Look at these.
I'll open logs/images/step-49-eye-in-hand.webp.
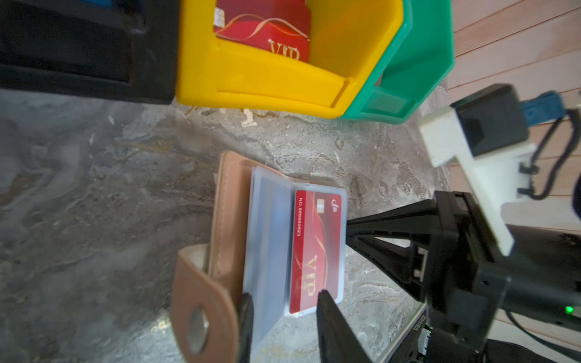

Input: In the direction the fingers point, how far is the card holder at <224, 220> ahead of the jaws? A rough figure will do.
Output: 17 millimetres.
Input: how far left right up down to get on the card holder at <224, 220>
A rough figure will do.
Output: 29 millimetres to the left / 31 millimetres up.
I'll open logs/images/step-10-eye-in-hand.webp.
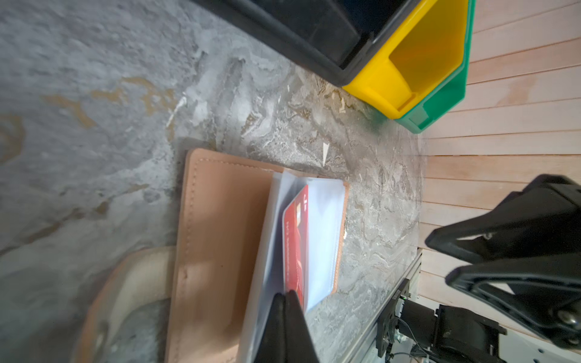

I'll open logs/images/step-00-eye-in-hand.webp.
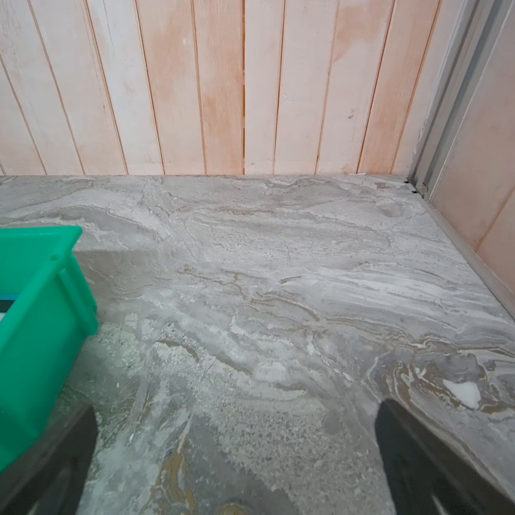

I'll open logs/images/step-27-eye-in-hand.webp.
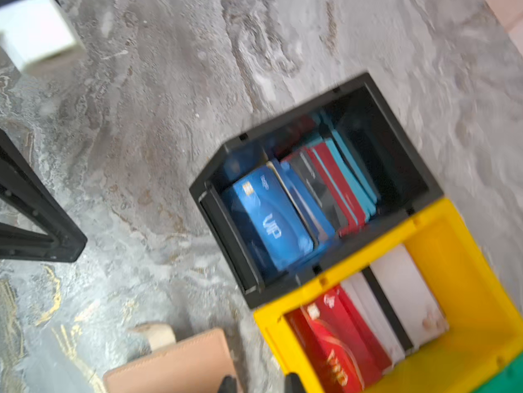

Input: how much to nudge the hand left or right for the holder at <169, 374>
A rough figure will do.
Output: 82 millimetres to the left.
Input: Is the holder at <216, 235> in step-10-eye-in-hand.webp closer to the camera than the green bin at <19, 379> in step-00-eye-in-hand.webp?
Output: Yes.
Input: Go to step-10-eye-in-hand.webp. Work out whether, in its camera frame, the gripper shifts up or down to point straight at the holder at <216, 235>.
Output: Up.
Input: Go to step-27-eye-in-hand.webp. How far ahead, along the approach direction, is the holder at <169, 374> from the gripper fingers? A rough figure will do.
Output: 100 millimetres.
